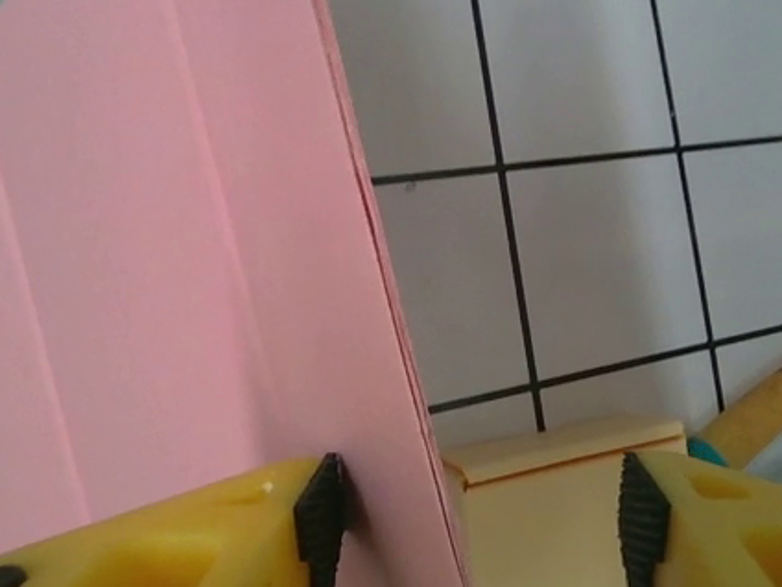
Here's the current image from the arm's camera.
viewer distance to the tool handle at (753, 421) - 344 mm
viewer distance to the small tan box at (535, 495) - 278 mm
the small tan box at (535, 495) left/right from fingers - Right: 25 mm
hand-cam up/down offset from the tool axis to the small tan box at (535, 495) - Down: 144 mm
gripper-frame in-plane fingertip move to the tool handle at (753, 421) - Right: 134 mm and down: 165 mm
